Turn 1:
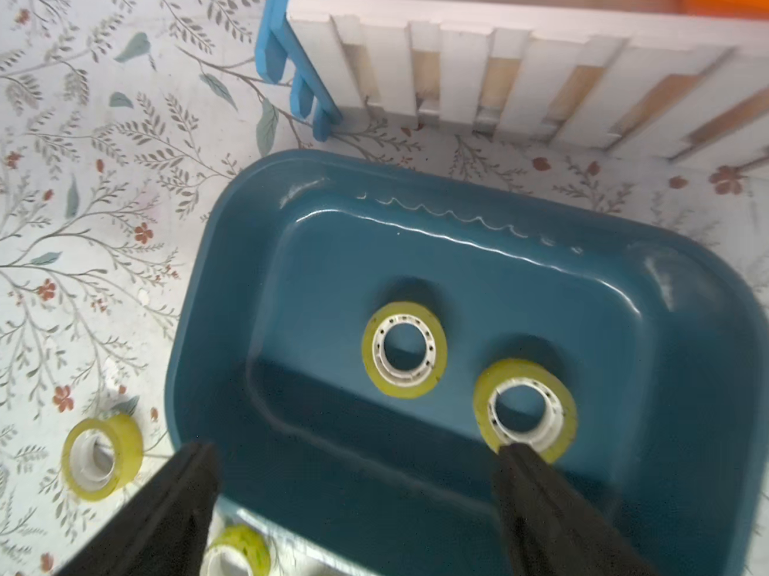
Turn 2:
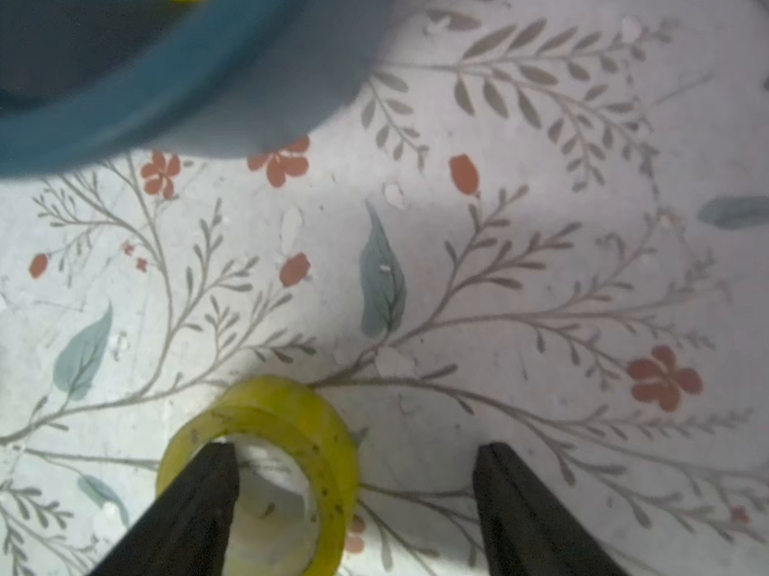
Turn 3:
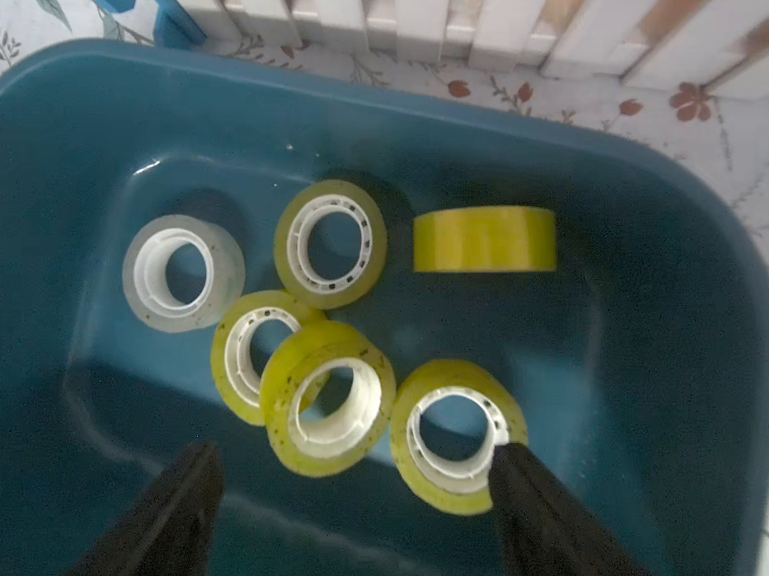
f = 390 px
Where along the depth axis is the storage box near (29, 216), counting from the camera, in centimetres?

About 15.4 cm

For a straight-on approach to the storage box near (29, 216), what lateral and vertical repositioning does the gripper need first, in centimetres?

Left 12.8 cm, then up 2.8 cm

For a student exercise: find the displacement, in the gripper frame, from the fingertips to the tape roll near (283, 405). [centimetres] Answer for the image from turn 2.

Left 1.8 cm, then up 1.2 cm, then forward 0.7 cm

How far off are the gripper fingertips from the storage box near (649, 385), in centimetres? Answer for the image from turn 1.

About 18.8 cm

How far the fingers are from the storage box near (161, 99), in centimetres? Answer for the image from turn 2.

About 8.8 cm

